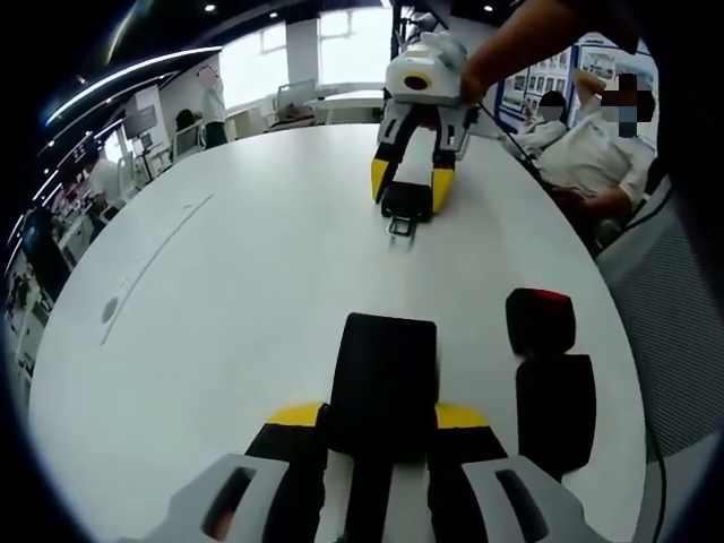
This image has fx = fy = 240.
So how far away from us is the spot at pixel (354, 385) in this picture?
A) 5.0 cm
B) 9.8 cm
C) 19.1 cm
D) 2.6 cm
B
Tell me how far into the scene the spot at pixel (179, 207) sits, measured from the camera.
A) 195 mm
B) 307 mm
B
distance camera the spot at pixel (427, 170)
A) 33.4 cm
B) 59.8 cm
A
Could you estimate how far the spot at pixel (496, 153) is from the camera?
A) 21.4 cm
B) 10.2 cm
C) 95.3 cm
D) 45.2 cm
D
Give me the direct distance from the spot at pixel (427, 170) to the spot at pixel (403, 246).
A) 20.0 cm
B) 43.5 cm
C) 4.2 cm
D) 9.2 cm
A
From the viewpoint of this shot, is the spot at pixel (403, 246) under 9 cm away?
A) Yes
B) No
B
